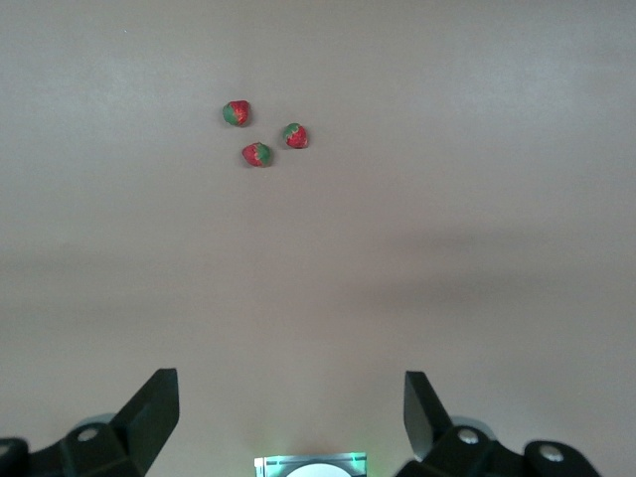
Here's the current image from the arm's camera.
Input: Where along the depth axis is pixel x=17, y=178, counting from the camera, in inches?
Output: Close to 21.0 inches.
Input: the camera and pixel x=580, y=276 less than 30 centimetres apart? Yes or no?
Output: no
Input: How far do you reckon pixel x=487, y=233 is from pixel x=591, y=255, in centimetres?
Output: Just about 18.1 centimetres.
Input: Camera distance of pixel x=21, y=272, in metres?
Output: It's roughly 0.566 metres from the lens.
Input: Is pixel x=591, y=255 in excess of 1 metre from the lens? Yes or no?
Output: no
